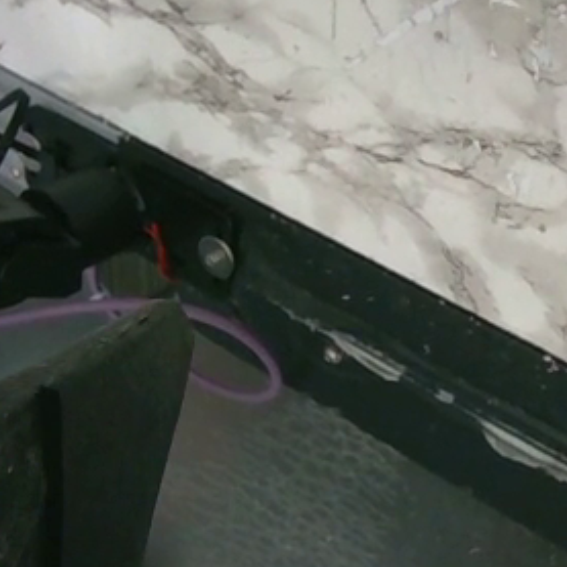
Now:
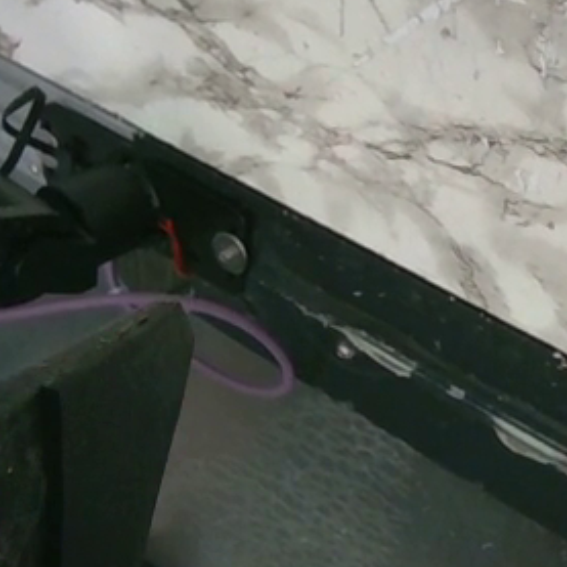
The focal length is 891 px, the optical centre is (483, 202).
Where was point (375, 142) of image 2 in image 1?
[366, 145]
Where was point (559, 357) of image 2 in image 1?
[549, 360]
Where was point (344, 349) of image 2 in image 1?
[332, 353]
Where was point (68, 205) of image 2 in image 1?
[53, 208]
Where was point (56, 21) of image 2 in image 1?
[40, 23]
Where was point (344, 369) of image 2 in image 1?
[332, 374]
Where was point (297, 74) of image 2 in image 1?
[288, 77]
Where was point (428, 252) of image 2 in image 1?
[418, 256]
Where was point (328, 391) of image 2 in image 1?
[315, 396]
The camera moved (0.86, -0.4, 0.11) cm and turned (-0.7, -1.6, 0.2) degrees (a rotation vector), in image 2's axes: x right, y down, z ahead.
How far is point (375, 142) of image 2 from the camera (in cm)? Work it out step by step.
In image 1: (366, 145)
Lens distortion: small
Without the rotation = (366, 145) rotated by (0.7, 1.6, -0.2) degrees = (391, 135)
Shift in x = 391 - 375 = 16 px
Pixels from centre = 391 - 483 = -92 px
Depth = (focal length * move right - pixels from centre * move ahead) / shift = (891 * 0.86 - (-92) * 0.11) / 16 = (766.26 - (-10.12)) / 16 = 776.38 / 16 = 48.5 cm
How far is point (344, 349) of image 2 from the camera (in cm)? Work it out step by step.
In image 1: (332, 353)
Lens distortion: small
Without the rotation = (332, 353) rotated by (0.7, 1.6, -0.2) degrees = (358, 342)
Shift in x = 358 - 344 = 14 px
Pixels from centre = 358 - 483 = -125 px
Depth = (focal length * move right - pixels from centre * move ahead) / shift = (891 * 0.86 - (-125) * 0.11) / 14 = (766.26 - (-13.75)) / 14 = 780.01 / 14 = 55.7 cm
